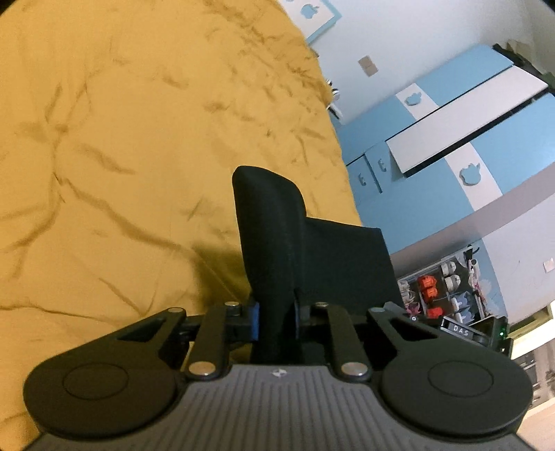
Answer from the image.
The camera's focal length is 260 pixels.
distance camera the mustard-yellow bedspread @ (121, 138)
21.4 centimeters

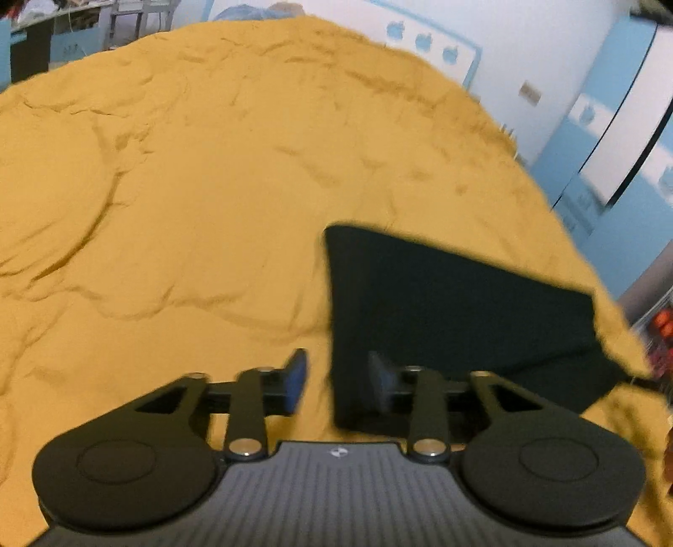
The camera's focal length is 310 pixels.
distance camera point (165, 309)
19.4 centimeters

